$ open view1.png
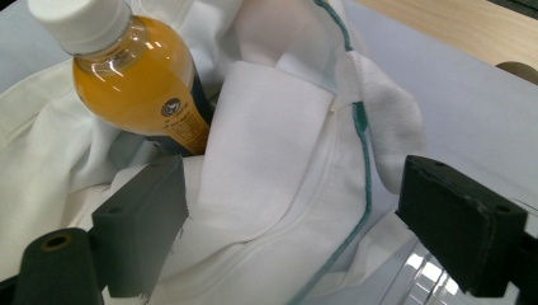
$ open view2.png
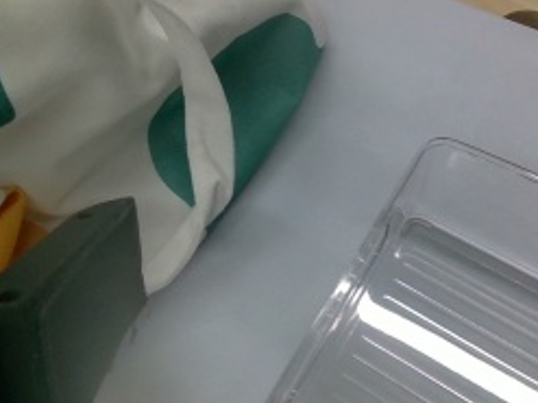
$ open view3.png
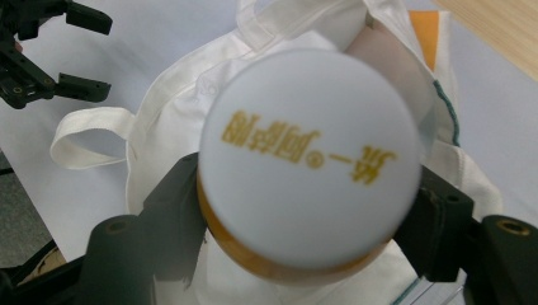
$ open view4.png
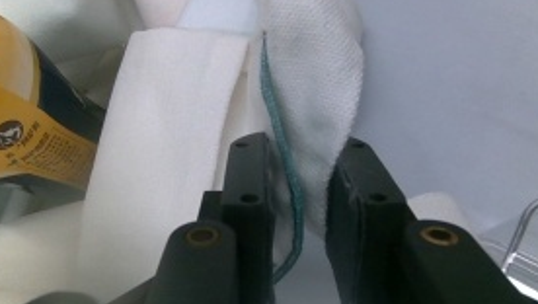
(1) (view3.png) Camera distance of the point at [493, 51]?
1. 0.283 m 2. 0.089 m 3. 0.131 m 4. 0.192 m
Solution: 1
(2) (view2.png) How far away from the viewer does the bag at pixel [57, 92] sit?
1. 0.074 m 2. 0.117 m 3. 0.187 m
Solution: 3
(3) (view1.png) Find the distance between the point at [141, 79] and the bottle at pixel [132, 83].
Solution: 0.004 m
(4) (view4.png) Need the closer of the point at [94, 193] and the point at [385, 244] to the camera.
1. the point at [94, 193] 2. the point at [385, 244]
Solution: 2
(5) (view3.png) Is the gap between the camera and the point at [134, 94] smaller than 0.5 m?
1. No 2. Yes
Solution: 2
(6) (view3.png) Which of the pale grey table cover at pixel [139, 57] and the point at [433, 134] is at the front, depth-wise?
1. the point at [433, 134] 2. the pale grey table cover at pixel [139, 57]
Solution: 1
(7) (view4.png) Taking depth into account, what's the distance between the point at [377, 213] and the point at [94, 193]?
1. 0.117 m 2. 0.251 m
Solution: 1
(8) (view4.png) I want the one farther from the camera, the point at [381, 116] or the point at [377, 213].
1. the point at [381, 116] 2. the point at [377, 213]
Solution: 1
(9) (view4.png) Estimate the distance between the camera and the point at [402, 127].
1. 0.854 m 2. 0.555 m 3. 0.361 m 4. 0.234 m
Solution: 4
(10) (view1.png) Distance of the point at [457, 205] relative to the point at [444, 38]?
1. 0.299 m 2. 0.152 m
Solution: 1
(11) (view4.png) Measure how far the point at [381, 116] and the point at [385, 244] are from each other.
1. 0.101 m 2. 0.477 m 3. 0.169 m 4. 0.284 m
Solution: 3
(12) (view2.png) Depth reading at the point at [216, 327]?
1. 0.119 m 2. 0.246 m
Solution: 2
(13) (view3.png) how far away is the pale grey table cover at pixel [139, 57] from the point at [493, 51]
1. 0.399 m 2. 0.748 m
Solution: 1
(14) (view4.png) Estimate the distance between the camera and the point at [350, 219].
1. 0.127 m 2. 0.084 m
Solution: 2
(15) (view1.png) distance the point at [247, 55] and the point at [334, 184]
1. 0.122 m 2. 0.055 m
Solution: 1
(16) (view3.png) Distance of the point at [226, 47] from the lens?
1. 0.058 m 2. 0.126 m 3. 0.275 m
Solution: 3
